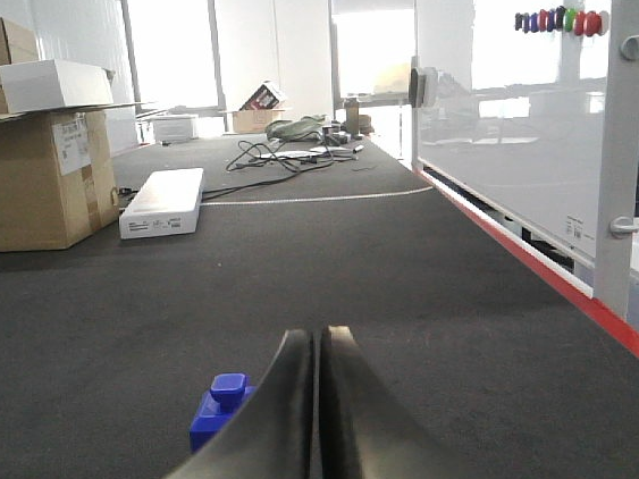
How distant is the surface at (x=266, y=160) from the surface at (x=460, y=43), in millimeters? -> 970mm.
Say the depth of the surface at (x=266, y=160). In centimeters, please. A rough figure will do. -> 205cm.
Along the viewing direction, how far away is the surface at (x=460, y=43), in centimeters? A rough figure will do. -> 123cm.
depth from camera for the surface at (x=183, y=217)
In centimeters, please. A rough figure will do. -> 106cm.
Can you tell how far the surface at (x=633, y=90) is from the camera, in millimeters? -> 599mm.
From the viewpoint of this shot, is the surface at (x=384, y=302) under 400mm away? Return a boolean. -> False
